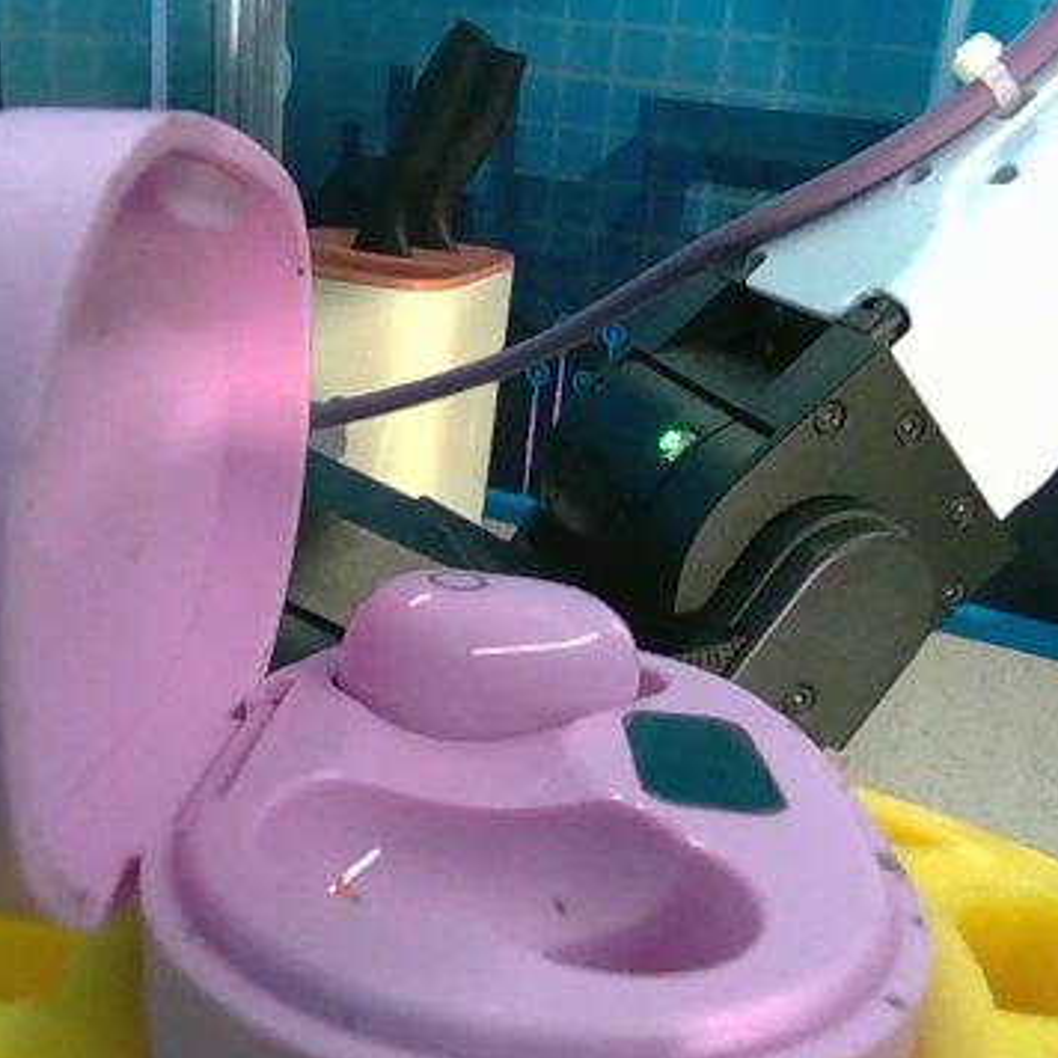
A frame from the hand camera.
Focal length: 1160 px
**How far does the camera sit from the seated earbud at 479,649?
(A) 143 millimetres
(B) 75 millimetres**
B

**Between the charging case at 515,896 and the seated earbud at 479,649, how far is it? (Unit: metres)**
0.019 metres

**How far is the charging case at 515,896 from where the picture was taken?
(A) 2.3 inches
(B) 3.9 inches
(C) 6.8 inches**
A

